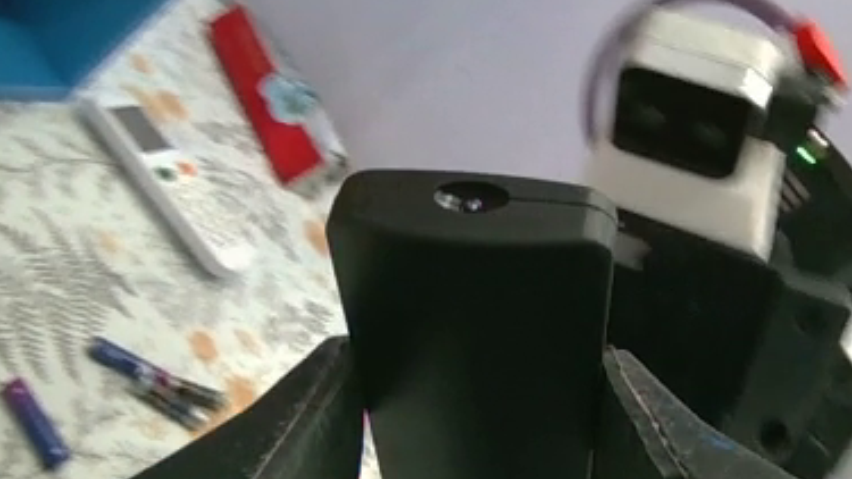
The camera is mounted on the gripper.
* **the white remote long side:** 13.5 centimeters
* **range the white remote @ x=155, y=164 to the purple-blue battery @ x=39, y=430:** 22.4 centimeters
